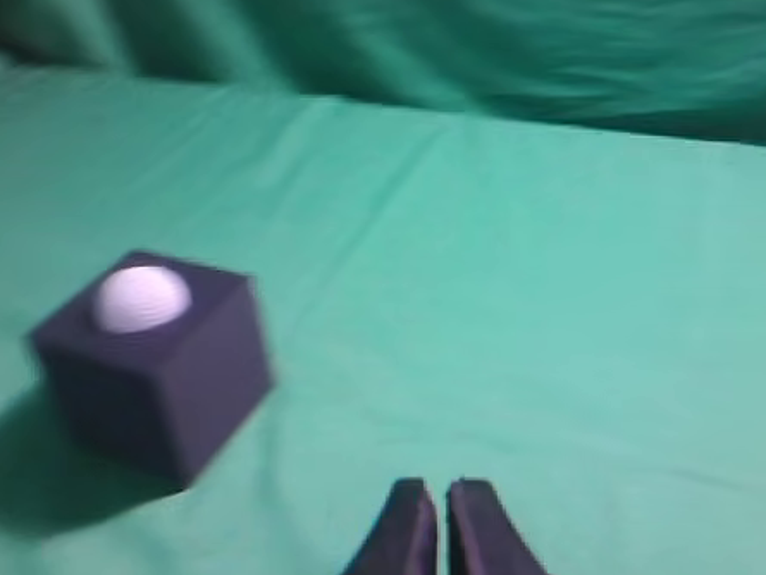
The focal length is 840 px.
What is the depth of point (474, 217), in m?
0.636
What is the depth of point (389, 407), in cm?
48.0
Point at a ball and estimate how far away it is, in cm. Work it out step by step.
Pixel: (140, 296)
Edges: (142, 267), (142, 331)
Size in pixels = 331 - 267 = 64 px
Actual size ≈ 3.3 cm
Depth = focal length · actual size / size in pixels = 840 · 3.3 / 64 = 43.3 cm
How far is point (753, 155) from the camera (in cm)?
67.8
